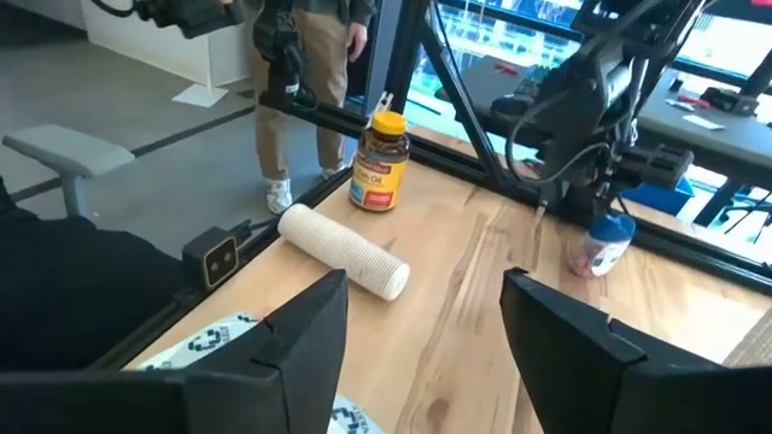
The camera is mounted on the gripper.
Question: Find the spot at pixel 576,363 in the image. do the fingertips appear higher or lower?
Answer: Higher.

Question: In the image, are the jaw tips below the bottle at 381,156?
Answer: Yes.

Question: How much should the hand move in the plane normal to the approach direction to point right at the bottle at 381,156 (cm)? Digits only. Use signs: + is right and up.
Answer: [-2.7, -5.1]

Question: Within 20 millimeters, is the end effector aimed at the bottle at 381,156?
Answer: No.

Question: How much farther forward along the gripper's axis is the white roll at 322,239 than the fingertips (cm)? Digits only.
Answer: 31.2

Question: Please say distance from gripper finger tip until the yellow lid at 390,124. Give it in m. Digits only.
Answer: 0.430

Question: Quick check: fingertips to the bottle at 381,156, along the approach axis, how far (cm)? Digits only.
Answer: 42.4

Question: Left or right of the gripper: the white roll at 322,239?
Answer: left

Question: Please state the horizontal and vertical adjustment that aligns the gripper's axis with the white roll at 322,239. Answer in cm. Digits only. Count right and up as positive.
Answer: [-9.2, -12.4]

